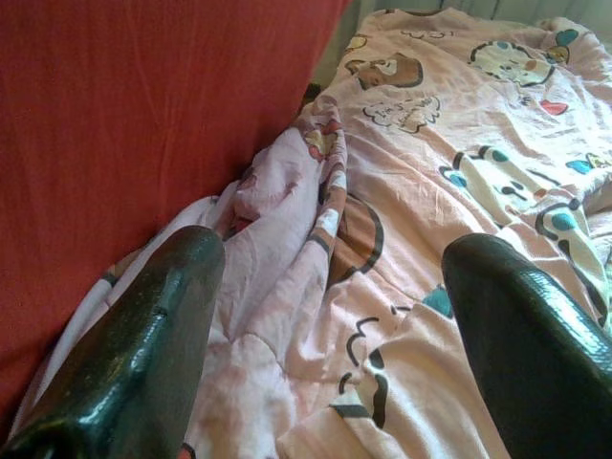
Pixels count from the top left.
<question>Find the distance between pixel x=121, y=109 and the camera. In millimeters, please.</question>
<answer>222</answer>
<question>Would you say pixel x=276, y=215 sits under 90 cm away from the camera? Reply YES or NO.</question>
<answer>YES.</answer>
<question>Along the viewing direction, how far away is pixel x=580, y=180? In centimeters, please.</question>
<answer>48.6</answer>
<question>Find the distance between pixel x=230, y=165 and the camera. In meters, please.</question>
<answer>0.469</answer>
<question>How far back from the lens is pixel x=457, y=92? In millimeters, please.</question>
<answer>759</answer>
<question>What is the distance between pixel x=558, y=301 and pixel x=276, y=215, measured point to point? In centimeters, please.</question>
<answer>33.3</answer>
